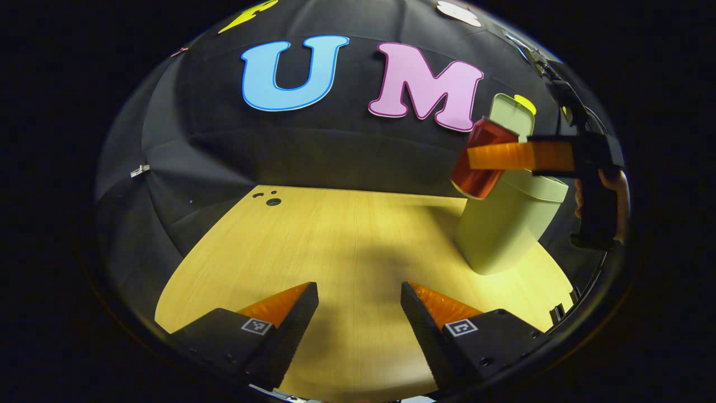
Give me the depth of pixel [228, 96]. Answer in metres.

0.337 m

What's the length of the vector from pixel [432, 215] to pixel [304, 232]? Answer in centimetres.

40.1 cm

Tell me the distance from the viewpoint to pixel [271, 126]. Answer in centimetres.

46.0 cm

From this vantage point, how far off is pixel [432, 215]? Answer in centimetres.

55.4 cm

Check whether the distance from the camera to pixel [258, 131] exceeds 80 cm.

Nope

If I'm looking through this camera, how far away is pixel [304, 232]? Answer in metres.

0.443 m

